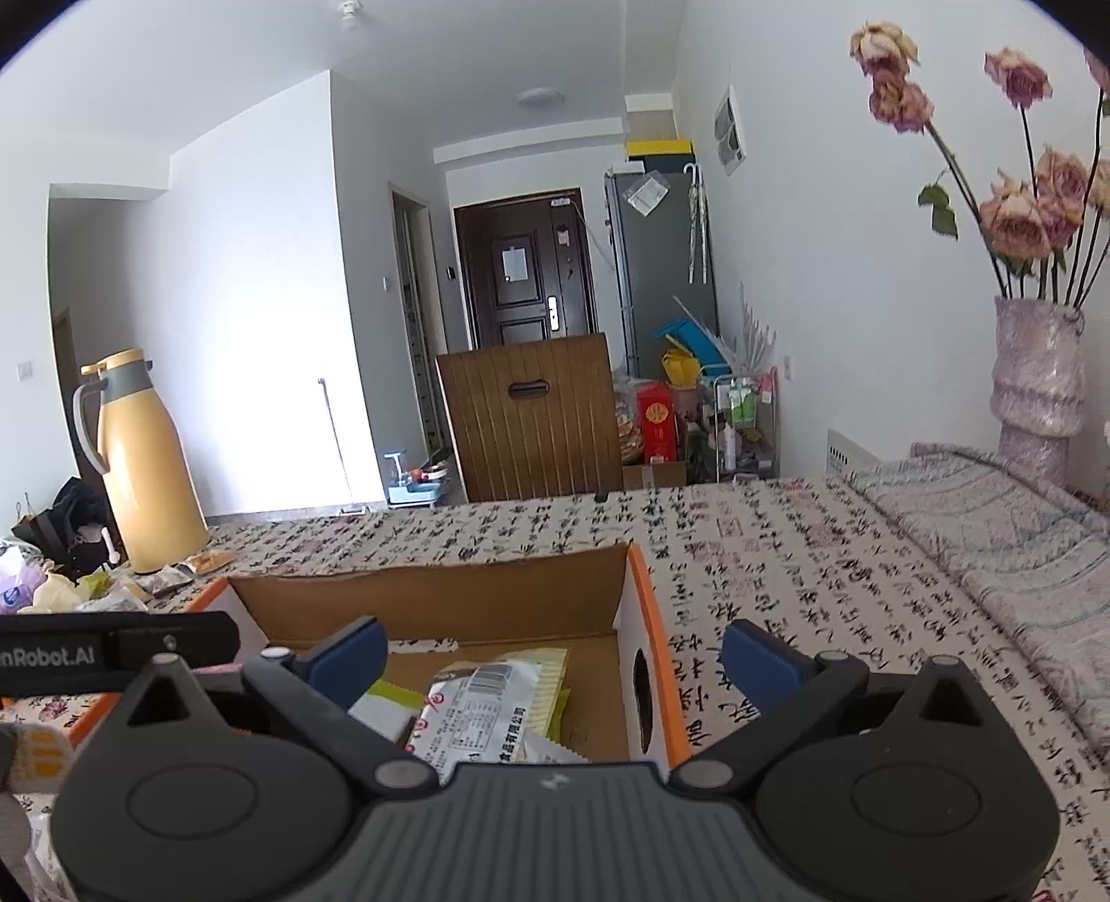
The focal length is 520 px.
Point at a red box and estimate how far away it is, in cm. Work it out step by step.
Pixel: (657, 405)
Edge pixels: (653, 383), (662, 462)
Size in pixels = sqrt((662 - 653)^2 + (462 - 383)^2) = 80 px
True size ≈ 29.1 cm
Distance = focal length * true size / size in pixels = 520 * 29.1 / 80 = 189.2 cm
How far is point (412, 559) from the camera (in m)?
0.51
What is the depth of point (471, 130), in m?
3.38
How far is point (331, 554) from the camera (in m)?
0.55
